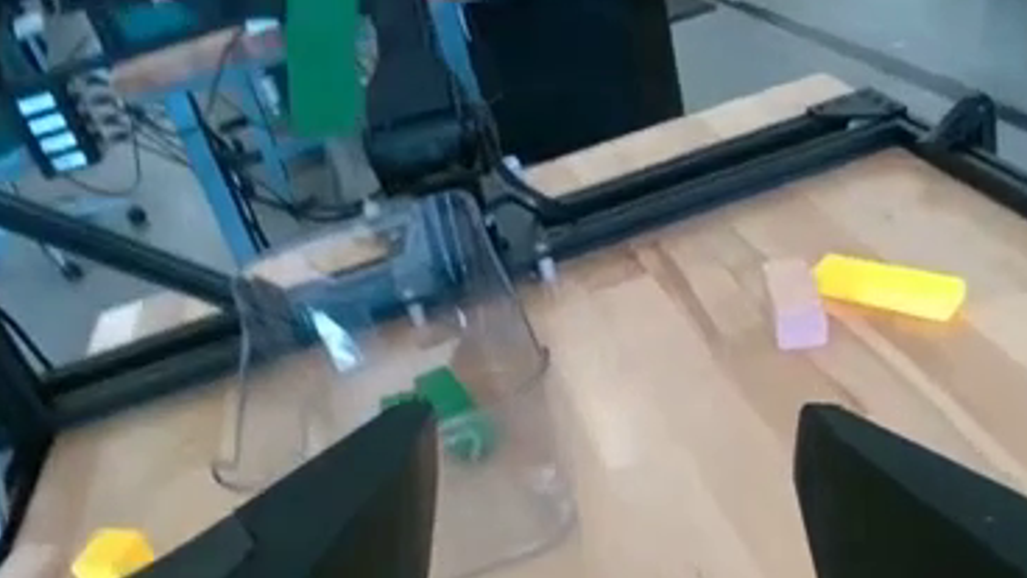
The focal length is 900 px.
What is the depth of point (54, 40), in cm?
190.5
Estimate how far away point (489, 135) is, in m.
0.69
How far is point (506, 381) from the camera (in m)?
0.60
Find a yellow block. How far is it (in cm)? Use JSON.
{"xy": [897, 289], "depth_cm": 55.5}
